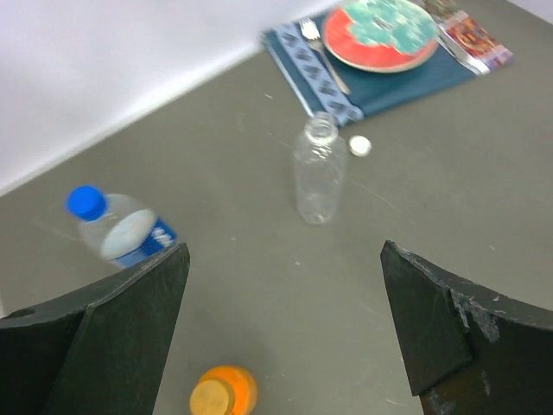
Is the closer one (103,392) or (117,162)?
(103,392)

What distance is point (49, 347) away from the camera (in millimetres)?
68

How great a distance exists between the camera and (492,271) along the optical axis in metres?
0.470

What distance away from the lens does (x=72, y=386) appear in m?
0.075

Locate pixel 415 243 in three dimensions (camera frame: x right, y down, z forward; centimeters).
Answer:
(19.8, 5.2, 49.7)

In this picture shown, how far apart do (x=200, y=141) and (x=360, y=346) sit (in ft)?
1.409

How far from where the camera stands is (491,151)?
55.2 centimetres

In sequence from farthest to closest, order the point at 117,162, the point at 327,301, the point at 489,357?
the point at 117,162
the point at 327,301
the point at 489,357

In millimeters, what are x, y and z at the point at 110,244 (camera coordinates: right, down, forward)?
(-174, 37, 342)

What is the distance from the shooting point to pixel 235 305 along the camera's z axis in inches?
18.89

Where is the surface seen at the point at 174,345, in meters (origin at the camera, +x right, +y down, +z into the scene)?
(-0.147, 0.189, 0.463)

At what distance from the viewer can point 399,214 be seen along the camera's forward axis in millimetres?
518

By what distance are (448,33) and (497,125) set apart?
0.774 ft

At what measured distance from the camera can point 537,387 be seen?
0.206 feet

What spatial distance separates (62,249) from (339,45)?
61.9 cm

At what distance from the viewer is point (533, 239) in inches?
19.06

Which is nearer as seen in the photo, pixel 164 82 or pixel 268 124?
pixel 268 124

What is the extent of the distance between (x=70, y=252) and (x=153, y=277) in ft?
1.699

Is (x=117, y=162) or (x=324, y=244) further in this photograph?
(x=117, y=162)

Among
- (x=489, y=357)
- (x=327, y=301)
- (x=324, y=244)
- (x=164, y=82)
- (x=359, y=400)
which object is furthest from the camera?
(x=164, y=82)

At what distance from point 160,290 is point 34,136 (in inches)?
25.00

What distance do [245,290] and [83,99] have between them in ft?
1.474

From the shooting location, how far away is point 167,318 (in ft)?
0.419
